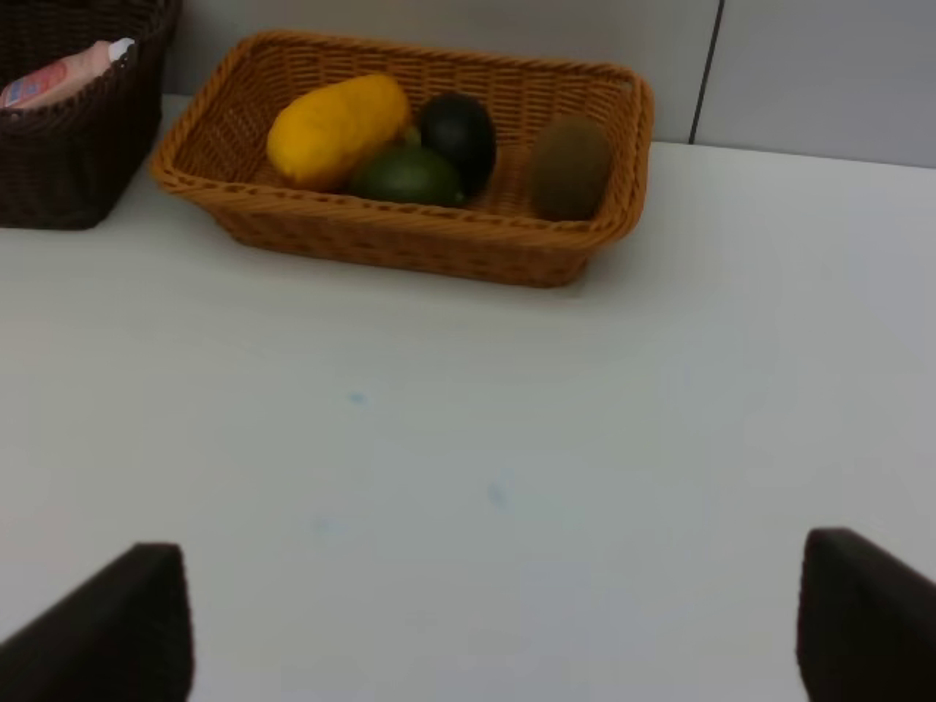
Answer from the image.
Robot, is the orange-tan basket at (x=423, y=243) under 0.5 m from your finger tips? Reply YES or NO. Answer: YES.
